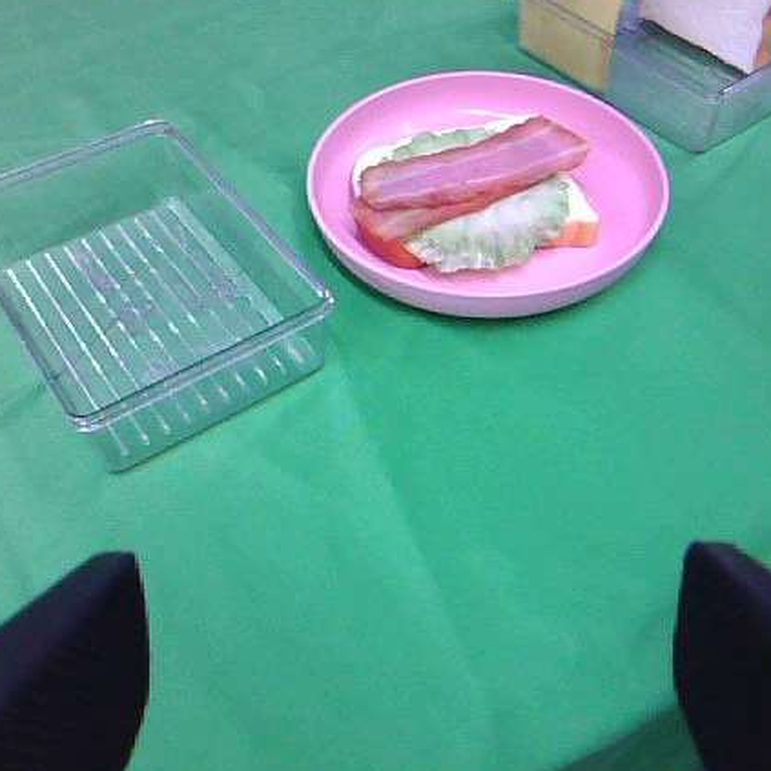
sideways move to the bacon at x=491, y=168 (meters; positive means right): 0.055
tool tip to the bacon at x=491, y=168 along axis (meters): 0.432
